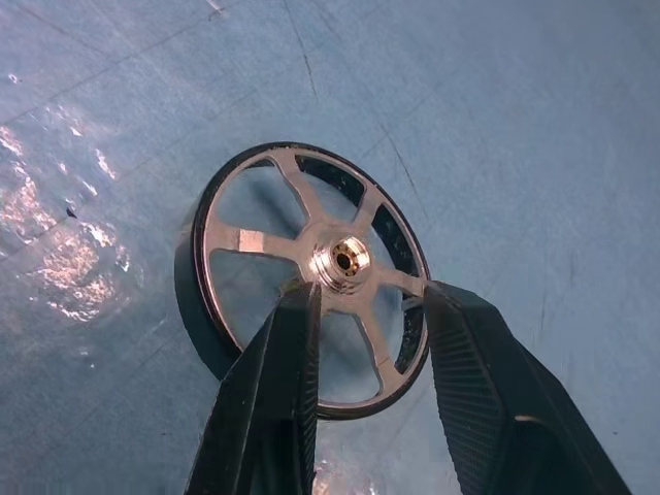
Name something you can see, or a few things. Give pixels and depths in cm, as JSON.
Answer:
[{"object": "spoked rotor", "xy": [308, 270], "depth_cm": 11.2}]

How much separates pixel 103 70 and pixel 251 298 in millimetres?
89

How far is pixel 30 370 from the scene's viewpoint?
10.2 centimetres

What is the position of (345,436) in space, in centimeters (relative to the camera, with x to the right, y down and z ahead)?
(0.7, 6.3, 13.6)

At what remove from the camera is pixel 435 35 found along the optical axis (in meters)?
0.220

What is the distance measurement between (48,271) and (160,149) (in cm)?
5.1

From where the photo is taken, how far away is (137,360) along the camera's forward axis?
11.4 centimetres

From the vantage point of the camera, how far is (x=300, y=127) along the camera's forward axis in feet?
0.535

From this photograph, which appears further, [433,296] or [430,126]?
[430,126]

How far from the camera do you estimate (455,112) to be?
212 millimetres

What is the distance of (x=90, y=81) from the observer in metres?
0.130

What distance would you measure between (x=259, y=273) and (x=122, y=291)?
0.138ft

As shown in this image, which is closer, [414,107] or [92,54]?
[92,54]

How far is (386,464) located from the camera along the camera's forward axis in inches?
5.54

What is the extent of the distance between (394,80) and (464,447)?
0.553 ft

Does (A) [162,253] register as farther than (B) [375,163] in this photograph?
No

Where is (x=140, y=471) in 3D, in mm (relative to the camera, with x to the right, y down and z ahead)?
(-49, 60, 108)

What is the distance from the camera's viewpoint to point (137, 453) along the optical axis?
0.108 metres
